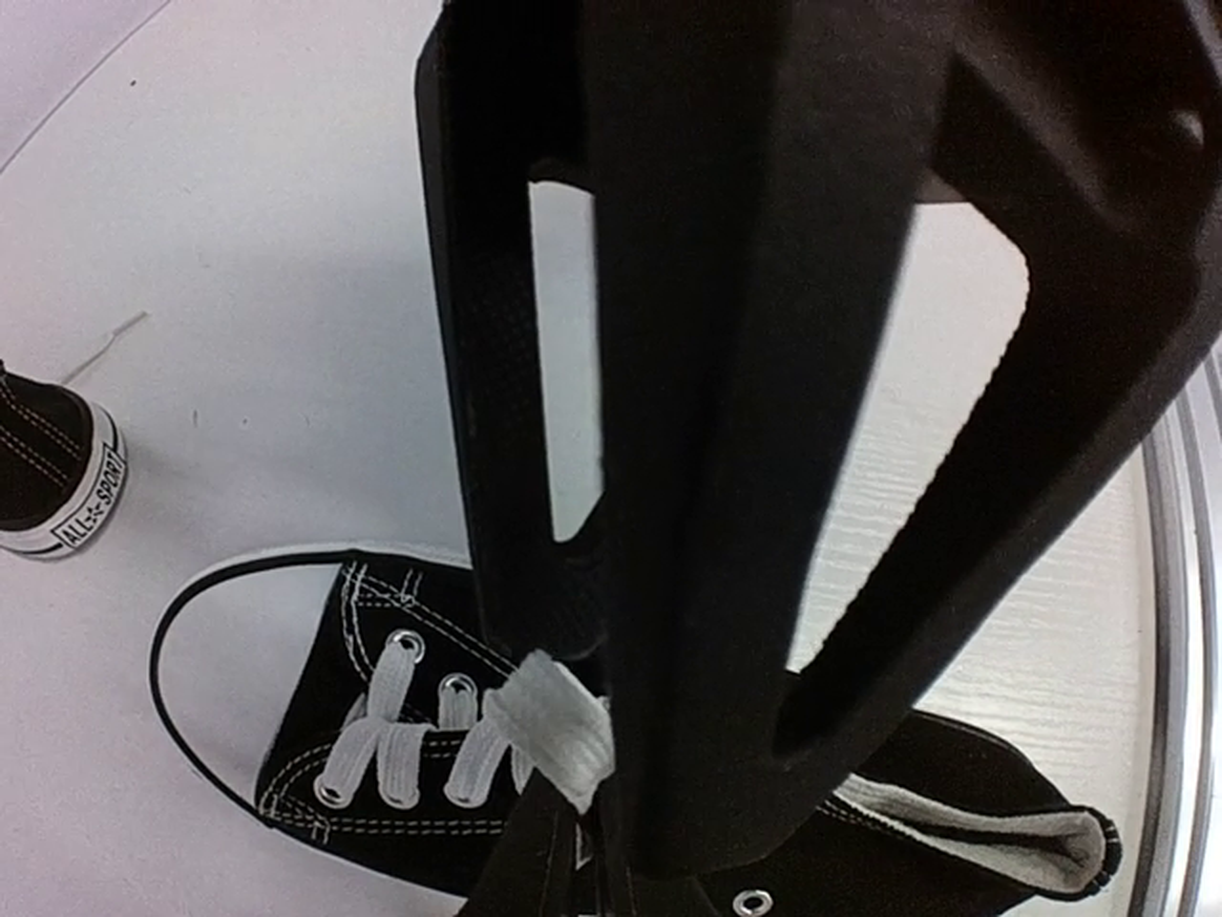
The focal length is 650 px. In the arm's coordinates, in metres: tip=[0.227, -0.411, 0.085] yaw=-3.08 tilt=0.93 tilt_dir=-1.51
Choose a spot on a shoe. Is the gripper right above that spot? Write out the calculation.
Shoe: pixel (62, 444)
Spot straight below the gripper: (596, 775)
Error right in the image ~ -0.177 m
Error up in the image ~ 0.080 m
Image right, in the arm's axes = (cos(yaw), sin(yaw)) = (cos(-3.08), sin(-3.08)) = (-0.998, -0.062)
Image up, in the arm's axes = (-sin(yaw), cos(yaw)) = (0.062, -0.998)
Move = error right * image right + error up * image up = -0.177 * (-0.998, -0.062) + 0.080 * (0.062, -0.998) = (0.182, -0.069) m
Target = tip + move = (0.227, -0.411) + (0.182, -0.069) = (0.409, -0.480) m
Distance to move = sqrt(0.182**2 + (-0.069)**2) = 0.195 m
Lined up (within 0.02 m)? 0.195 >= 0.02, so no
